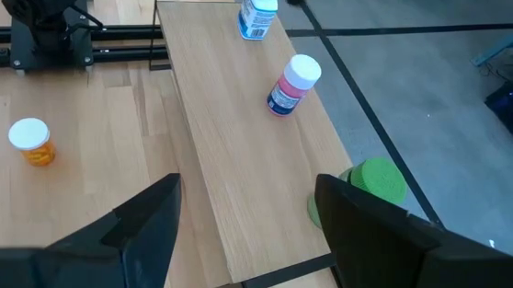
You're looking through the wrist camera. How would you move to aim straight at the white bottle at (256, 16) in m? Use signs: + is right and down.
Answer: 0.043, -0.069
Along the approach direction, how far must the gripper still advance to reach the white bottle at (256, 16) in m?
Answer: 0.348
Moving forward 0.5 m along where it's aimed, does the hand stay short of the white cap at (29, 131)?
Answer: no
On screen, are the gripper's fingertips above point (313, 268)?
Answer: yes
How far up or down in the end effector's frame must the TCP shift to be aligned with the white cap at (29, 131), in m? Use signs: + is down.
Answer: 0.071
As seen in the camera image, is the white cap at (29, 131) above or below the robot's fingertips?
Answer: above
